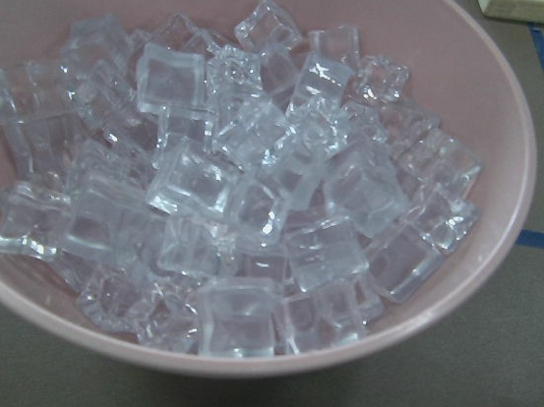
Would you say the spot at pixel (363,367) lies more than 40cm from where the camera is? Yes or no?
No
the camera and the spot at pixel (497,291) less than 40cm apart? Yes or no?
Yes
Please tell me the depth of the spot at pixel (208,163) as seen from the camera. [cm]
Approx. 17.0cm
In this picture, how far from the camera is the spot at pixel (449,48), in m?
Approx. 0.194m
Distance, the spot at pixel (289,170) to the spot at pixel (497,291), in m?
Approx. 0.133m
